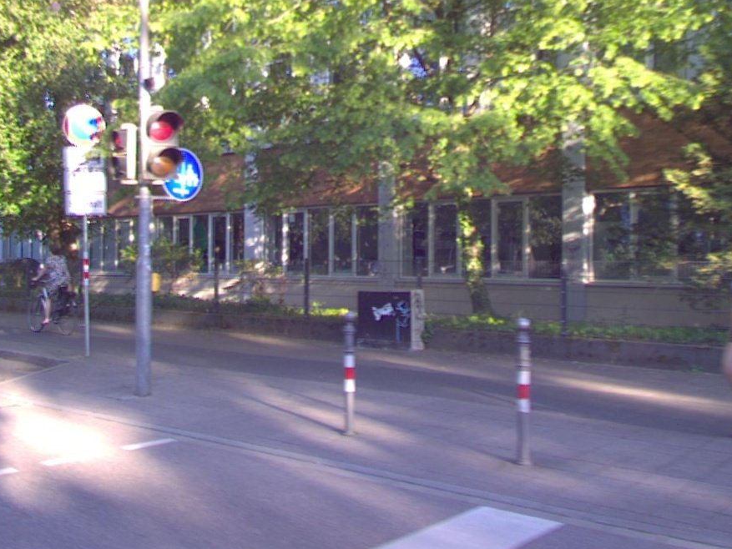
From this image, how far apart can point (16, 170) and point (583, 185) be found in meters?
12.7

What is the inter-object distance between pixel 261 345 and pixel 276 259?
727 cm

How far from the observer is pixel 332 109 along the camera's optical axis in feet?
43.8

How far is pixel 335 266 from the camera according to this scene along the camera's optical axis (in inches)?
976

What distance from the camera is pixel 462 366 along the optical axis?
497 inches

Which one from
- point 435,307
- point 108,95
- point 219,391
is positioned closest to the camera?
point 219,391

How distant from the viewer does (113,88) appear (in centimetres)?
1966

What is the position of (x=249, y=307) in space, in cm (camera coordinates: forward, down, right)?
(1778, 69, -247)

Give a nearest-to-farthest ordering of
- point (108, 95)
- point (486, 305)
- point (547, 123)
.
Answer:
point (547, 123), point (486, 305), point (108, 95)

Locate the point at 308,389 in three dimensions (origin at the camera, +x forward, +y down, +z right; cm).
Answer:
(1116, 149, -76)

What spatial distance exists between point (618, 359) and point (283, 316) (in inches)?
437

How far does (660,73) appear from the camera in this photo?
13438 mm

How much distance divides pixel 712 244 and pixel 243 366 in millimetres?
7406

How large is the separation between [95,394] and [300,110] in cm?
509

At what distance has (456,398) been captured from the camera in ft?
33.2

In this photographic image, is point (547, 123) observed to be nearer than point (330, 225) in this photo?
Yes

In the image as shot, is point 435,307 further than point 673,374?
Yes

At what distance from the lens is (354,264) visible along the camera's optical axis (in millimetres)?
24408

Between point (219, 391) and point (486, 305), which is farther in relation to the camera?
point (486, 305)

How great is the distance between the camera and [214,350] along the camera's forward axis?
53.5ft

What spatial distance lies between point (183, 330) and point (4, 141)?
603cm

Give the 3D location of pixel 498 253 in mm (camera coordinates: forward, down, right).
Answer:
(17293, -430, 2743)

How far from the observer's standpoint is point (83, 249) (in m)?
22.1
